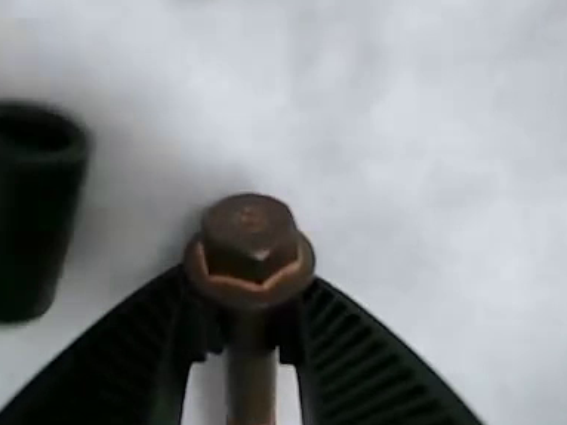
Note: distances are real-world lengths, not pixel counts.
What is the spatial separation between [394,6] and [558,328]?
0.255 feet

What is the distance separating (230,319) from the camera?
0.117 meters

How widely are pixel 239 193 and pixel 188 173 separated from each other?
0.010 m

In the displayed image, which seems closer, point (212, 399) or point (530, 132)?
point (530, 132)

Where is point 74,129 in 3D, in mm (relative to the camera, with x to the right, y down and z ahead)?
(-35, -14, 113)

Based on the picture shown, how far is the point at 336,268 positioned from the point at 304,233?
1.1 centimetres

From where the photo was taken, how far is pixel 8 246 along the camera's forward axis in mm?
113

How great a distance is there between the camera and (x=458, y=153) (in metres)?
0.122

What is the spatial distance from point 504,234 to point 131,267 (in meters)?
0.074

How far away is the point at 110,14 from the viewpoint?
0.108 m

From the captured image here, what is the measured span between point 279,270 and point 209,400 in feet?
0.170

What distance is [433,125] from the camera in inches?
4.68

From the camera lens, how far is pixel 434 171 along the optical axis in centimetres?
12.3

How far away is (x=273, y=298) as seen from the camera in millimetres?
115

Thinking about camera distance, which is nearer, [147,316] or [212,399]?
[147,316]

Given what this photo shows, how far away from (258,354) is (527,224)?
5.7 cm

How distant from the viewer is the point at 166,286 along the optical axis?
0.120m

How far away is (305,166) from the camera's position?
12.3 cm

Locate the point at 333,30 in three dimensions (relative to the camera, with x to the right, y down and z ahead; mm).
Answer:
(8, -30, 110)

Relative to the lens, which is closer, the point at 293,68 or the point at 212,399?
the point at 293,68

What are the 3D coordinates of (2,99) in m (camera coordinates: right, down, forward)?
(-0.049, -0.020, 0.116)
